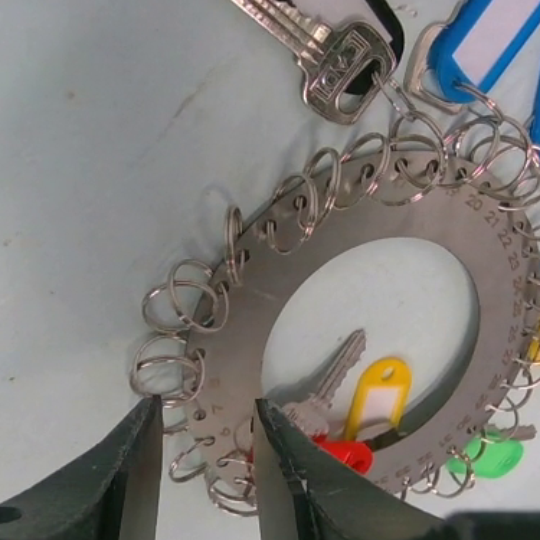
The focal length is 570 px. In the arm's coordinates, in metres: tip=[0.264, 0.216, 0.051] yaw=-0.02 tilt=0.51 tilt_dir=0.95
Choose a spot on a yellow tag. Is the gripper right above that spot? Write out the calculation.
Yellow tag: at (382, 390)
Spot straight below the gripper: (174, 349)
Error right in the image ≈ 0.081 m
Error up in the image ≈ -0.031 m
Image right, in the arm's axes = (cos(yaw), sin(yaw)) = (cos(-0.02), sin(-0.02)) = (1.000, -0.020)
Image up, in the arm's axes = (-sin(yaw), cos(yaw)) = (0.020, 1.000)
Move = error right · image right + error up · image up = 0.081 · (1.000, -0.020) + (-0.031) · (0.020, 1.000) = (0.080, -0.033) m
Goal = tip + move = (0.264, 0.216) + (0.080, -0.033) = (0.344, 0.183) m
Length of the move = √(0.080² + (-0.033)²) = 0.087 m
Lined up (within 0.02 m)? 0.087 ≥ 0.02, so no
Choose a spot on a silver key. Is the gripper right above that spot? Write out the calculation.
Silver key: at (334, 58)
Spot straight below the gripper: (174, 349)
Error right in the image ≈ 0.045 m
Error up in the image ≈ 0.083 m
Image right, in the arm's axes = (cos(yaw), sin(yaw)) = (cos(-0.02), sin(-0.02)) = (1.000, -0.020)
Image up, in the arm's axes = (-sin(yaw), cos(yaw)) = (0.020, 1.000)
Move = error right · image right + error up · image up = 0.045 · (1.000, -0.020) + 0.083 · (0.020, 1.000) = (0.047, 0.082) m
Goal = tip + move = (0.264, 0.216) + (0.047, 0.082) = (0.311, 0.298) m
Length of the move = √(0.047² + 0.082²) = 0.095 m
Lined up (within 0.02 m)? 0.095 ≥ 0.02, so no
